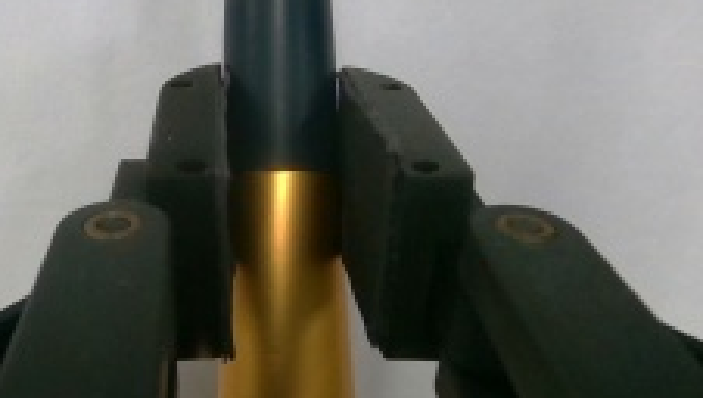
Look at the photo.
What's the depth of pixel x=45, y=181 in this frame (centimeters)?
Approximately 11.8 cm
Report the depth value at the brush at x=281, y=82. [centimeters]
Approximately 9.9 cm
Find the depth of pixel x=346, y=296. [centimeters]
Approximately 10.1 cm
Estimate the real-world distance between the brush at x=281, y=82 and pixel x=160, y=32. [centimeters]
Approximately 4.0 cm
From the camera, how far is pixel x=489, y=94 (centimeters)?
Approximately 13.9 cm
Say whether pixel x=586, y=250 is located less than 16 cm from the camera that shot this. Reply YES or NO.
YES
